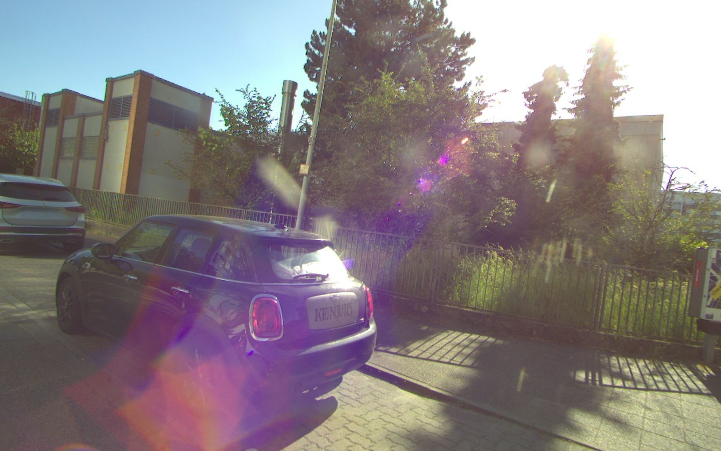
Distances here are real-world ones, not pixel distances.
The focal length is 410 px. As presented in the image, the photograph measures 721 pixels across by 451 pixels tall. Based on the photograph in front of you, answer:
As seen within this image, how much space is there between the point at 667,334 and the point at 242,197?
13282 millimetres

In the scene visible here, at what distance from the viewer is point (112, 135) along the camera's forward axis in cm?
1828

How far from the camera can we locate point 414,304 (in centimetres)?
701

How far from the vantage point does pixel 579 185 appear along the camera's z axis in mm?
16387

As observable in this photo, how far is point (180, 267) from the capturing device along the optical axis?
12.3 feet

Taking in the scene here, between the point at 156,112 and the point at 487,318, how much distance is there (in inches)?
652

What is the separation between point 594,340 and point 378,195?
5.71m

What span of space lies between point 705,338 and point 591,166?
10.9 meters

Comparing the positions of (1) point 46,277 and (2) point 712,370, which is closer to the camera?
(2) point 712,370

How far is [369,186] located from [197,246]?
718cm

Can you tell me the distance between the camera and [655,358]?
5.96 m

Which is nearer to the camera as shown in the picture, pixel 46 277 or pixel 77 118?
pixel 46 277

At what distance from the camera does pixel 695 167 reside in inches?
360

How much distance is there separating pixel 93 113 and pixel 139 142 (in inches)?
185

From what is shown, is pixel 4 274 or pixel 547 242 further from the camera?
pixel 547 242

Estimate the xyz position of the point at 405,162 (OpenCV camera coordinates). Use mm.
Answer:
(1161, -1549, 10463)

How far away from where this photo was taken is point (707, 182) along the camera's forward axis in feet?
34.8

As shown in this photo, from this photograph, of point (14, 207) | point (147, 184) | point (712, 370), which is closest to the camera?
point (712, 370)

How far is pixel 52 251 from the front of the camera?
9.75 m

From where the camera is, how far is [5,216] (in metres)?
8.24

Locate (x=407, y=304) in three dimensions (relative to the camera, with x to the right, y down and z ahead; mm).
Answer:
(822, 1332, 7084)

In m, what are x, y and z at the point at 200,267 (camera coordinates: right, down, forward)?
(-1.47, 0.37, 3.79)

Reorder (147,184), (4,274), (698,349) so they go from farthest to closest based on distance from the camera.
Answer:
(147,184) → (4,274) → (698,349)
